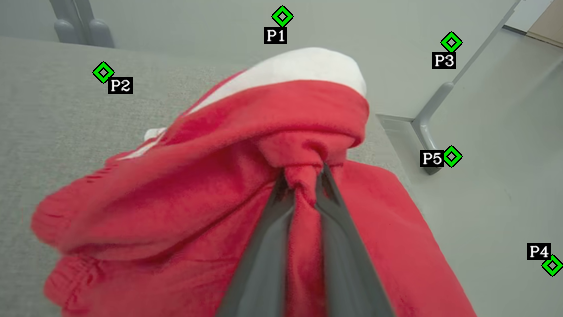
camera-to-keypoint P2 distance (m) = 0.260
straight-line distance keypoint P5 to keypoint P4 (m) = 0.435
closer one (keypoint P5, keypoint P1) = keypoint P1
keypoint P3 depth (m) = 0.626
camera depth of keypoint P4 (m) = 0.672
